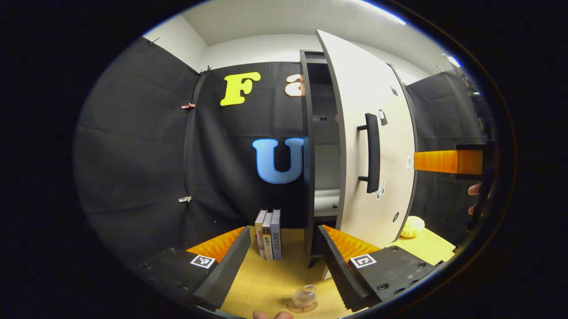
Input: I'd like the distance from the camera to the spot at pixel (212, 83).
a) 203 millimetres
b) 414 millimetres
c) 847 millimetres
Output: c) 847 millimetres
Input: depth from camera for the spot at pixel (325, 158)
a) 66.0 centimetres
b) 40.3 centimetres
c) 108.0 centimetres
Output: a) 66.0 centimetres
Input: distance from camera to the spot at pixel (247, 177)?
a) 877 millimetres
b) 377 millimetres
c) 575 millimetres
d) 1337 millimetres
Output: a) 877 millimetres
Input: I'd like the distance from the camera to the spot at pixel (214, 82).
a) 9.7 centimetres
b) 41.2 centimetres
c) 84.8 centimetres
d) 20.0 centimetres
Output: c) 84.8 centimetres
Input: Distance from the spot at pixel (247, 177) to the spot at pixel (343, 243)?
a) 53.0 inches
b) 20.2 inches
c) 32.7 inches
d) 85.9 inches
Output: c) 32.7 inches
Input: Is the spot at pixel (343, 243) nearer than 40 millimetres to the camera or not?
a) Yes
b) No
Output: b) No
